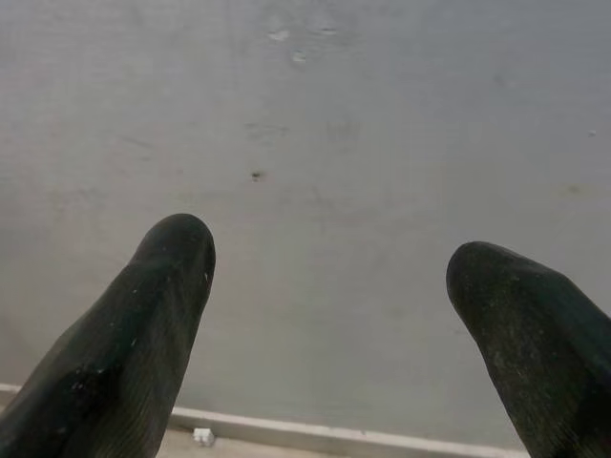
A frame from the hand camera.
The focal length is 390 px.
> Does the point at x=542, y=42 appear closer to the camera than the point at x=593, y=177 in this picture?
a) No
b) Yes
b)
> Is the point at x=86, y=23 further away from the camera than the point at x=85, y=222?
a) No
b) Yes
a)
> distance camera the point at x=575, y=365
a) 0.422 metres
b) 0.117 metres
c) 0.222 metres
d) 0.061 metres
d)
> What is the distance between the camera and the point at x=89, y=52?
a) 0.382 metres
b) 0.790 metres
a)
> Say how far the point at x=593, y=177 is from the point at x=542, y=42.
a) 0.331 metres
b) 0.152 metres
b)
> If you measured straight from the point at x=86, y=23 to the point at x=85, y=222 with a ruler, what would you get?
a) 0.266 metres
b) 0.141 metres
a)
